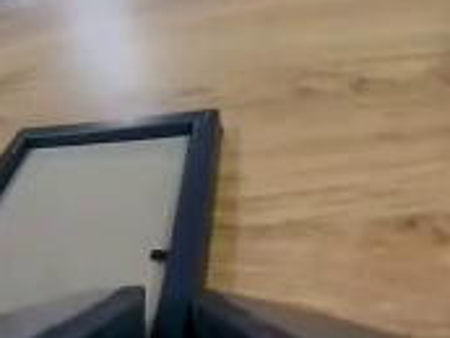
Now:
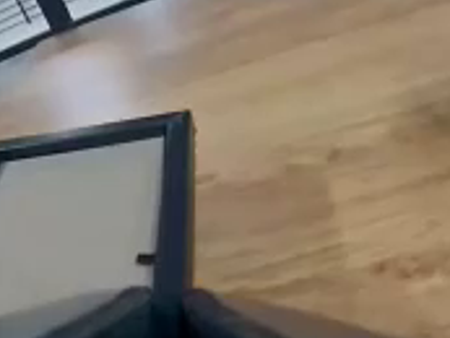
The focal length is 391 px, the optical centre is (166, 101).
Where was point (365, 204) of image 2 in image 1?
[396, 143]
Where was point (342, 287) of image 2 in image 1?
[355, 239]
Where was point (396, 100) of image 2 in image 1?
[443, 40]
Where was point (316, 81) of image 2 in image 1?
[348, 12]
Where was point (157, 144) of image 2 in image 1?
moved
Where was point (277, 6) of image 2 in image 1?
out of view
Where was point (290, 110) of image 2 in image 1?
[314, 35]
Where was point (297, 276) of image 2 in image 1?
[296, 218]
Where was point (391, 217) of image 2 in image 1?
[429, 163]
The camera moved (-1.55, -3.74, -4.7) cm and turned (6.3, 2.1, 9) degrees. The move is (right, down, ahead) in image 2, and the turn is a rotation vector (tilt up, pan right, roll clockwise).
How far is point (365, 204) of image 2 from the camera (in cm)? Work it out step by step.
Same point in image 1: (396, 143)
Lens distortion: too large to triangulate
Depth by eye ≈ 20.0 cm
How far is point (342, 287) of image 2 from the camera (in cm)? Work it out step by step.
Same point in image 1: (355, 239)
Lens distortion: too large to triangulate
Depth by eye ≈ 16.5 cm
